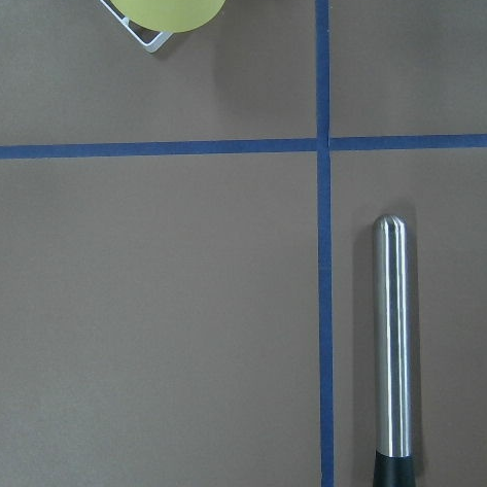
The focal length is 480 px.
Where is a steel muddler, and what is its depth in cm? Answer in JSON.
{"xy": [393, 334], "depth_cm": 34.9}
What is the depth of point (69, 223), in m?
0.37
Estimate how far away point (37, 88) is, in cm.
36.9
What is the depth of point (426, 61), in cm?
35.5
